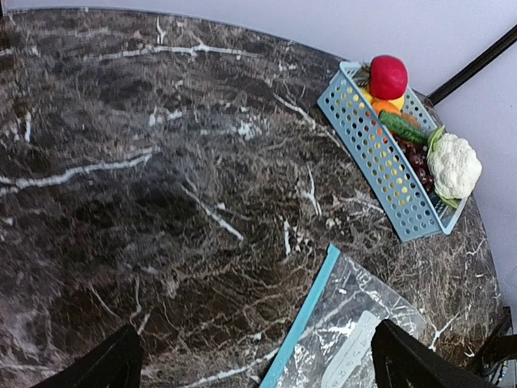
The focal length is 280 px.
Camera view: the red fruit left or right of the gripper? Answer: right
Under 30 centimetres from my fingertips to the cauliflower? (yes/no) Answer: no
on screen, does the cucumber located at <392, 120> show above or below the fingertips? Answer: above
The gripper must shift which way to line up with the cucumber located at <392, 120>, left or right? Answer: right
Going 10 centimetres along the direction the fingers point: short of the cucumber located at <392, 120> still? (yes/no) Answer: yes
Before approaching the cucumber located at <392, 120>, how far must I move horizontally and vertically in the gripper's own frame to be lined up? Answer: right: 18.3 centimetres / up: 4.5 centimetres
